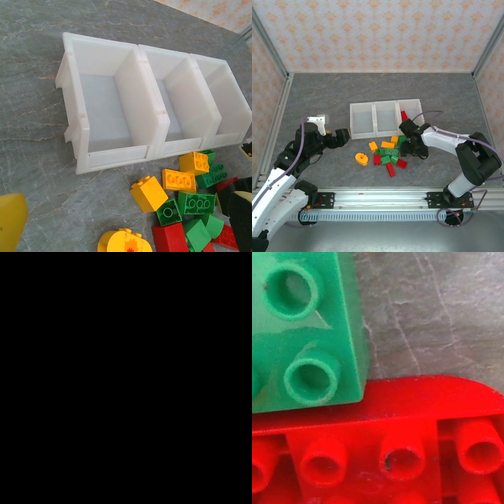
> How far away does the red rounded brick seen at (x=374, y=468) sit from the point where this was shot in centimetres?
7.0 cm.
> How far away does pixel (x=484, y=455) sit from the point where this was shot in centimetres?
6.6 cm.
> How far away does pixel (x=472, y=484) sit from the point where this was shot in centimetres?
7.0 cm.
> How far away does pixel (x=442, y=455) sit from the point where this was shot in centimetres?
7.4 cm.
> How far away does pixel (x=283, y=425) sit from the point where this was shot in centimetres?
6.7 cm.
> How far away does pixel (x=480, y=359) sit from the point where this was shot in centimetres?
7.9 cm.
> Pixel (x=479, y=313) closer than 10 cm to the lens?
Yes.
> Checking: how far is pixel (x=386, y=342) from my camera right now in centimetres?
7.8 cm.
